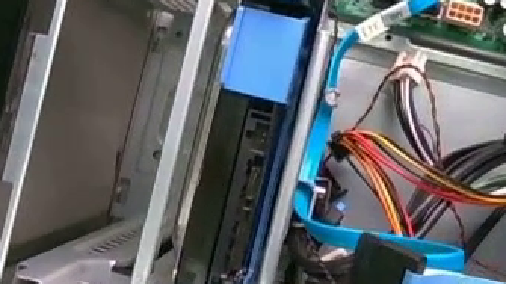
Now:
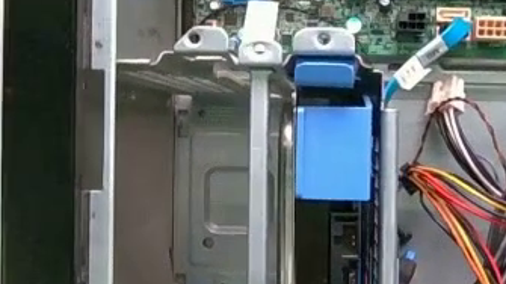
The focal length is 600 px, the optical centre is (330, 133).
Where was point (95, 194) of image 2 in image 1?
[40, 37]
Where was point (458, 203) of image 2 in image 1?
[386, 163]
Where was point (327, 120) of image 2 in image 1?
[263, 23]
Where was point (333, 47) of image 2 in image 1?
out of view
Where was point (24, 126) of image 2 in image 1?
out of view
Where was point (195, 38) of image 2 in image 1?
out of view
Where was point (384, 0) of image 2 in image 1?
out of view
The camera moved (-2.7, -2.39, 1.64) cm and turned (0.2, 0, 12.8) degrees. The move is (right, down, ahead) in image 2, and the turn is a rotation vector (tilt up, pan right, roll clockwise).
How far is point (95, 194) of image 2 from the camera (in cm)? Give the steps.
In image 1: (40, 37)
Lens distortion: small
Without the rotation = (40, 37) rotated by (-0.2, 0, -12.8) degrees = (26, 106)
Parallax in y = 106 − 194 = -88 px
Pixels from centre = 106 − 133 = -27 px
Depth = (focal length × move down − pixels from centre × move ahead) / parallax = (600 × (-2.39) − (-27) × 1.64) / (-88) = (-1434 − (-44.28)) / (-88) = -1389.72 / (-88) = 15.8 cm
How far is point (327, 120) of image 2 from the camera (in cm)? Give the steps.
In image 1: (263, 23)
Lens distortion: small
Without the rotation = (263, 23) rotated by (-0.2, 0, -12.8) degrees = (241, 43)
Parallax in x = 241 − 327 = -86 px
Pixels from centre = 241 − 330 = -89 px
Depth = (focal length × move right − pixels from centre × move ahead) / parallax = (600 × (-2.7) − (-89) × 1.64) / (-86) = (-1620 − (-145.96)) / (-86) = -1474.04 / (-86) = 17.1 cm
